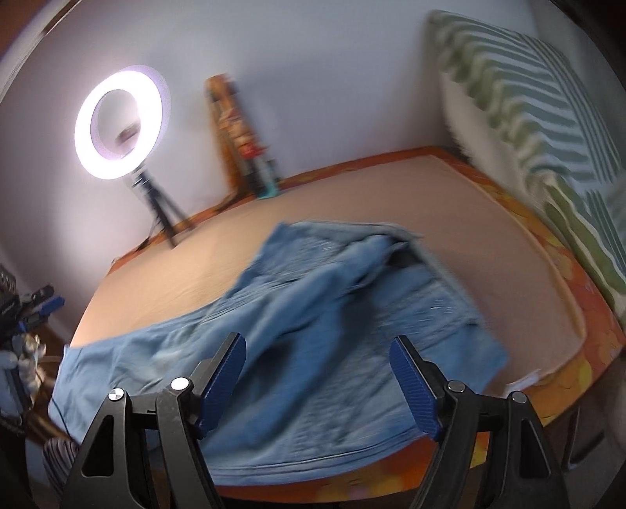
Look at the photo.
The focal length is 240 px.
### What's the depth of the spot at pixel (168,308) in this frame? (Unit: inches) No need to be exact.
14 in

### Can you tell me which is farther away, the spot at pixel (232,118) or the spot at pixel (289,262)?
the spot at pixel (232,118)

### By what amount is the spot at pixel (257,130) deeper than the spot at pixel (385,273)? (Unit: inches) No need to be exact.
10 in

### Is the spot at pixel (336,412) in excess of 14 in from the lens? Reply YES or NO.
NO

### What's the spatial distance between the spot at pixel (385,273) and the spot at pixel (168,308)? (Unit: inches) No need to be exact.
14 in

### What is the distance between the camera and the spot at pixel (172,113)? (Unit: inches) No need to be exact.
16 in

